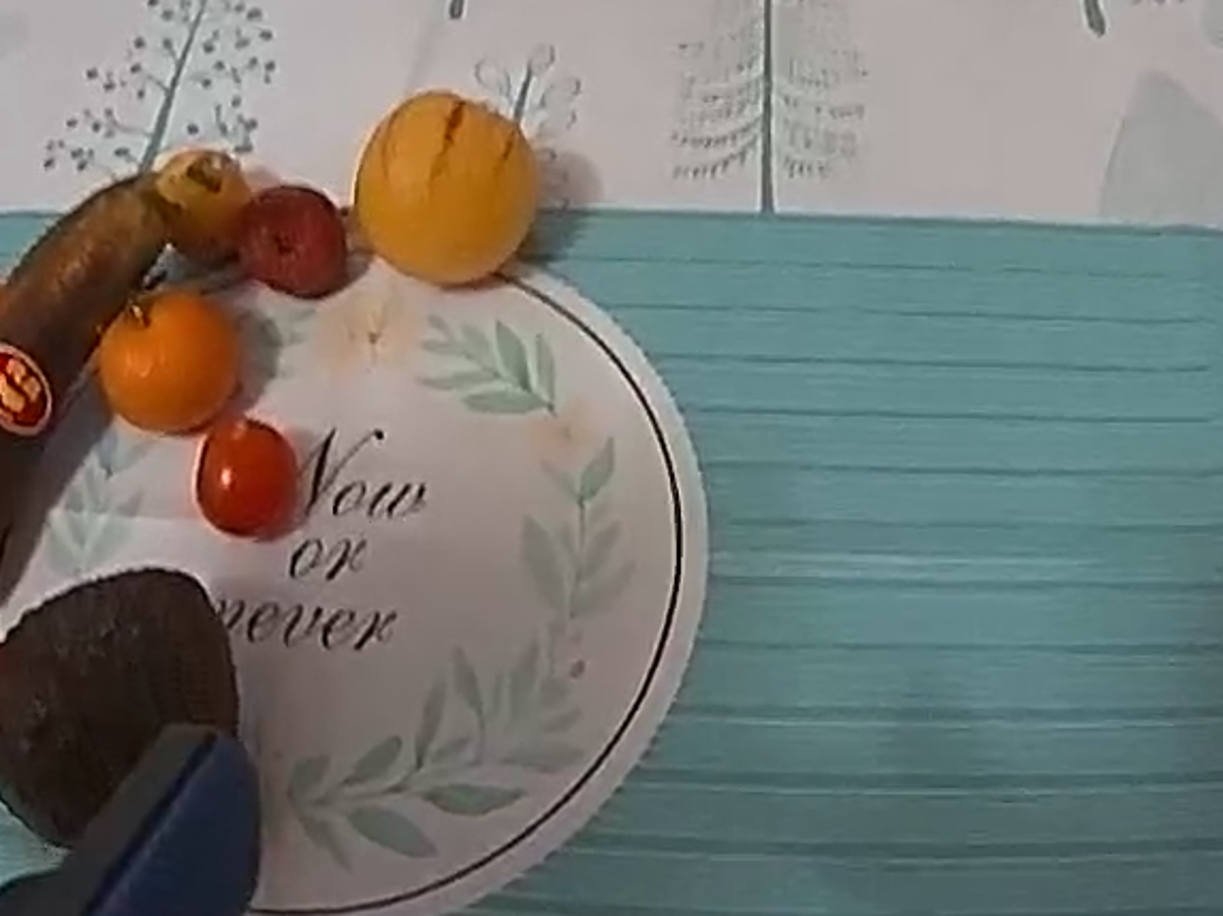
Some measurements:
Q1. If the robot was trying to centre the brown banana @ (18, 396), did its aim overshoot to the left?
A1. no

Q2. Which way, right or left, should the view swing so the shot moves off the dark avocado @ (105, 701) and onto the yellow-orange fruit @ (447, 186)?
A2. right

Q3. If the right half of the photo were blacked out, could you still see the dark avocado @ (105, 701)?
A3. yes

Q4. Putting the brown banana @ (18, 396) and the yellow-orange fruit @ (447, 186) in a lunchbox without changing their sideways order in the image, on which side does the yellow-orange fruit @ (447, 186) end up: right or left?
A4. right

